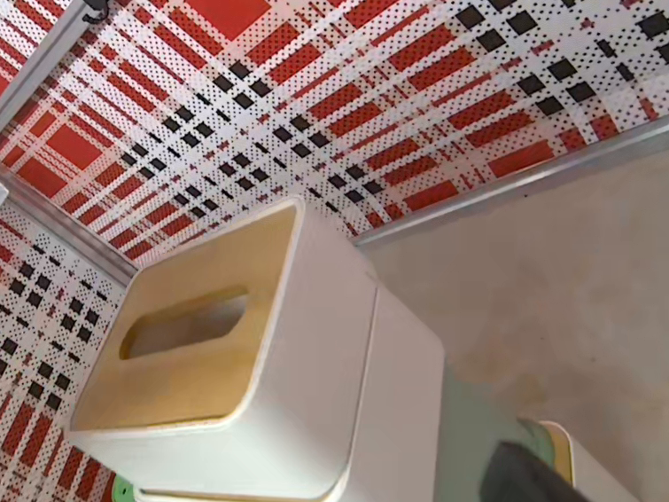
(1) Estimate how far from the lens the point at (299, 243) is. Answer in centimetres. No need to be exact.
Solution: It's about 30 centimetres away.
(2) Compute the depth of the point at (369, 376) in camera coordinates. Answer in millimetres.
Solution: I'd say 321 millimetres.
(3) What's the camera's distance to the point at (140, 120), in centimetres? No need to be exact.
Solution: 75 centimetres, roughly.
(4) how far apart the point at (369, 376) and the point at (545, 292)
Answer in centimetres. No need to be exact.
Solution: About 33 centimetres apart.
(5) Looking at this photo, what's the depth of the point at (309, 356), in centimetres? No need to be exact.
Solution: 29 centimetres.
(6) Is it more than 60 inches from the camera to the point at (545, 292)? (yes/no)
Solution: No.
